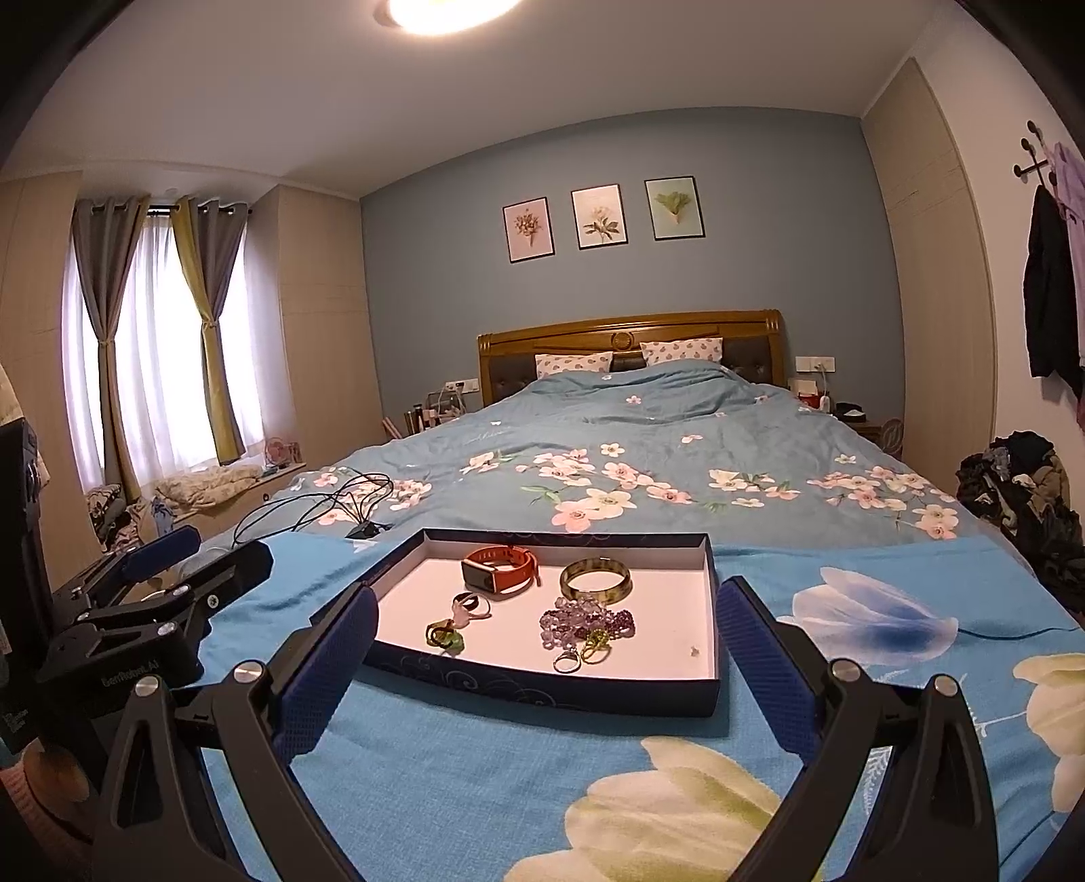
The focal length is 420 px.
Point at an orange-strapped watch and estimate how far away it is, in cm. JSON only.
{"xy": [480, 574], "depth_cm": 36.0}
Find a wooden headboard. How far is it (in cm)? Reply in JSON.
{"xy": [751, 335], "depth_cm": 196.3}
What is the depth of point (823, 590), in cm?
27.8
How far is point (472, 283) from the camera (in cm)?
249.6
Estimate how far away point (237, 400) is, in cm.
212.7
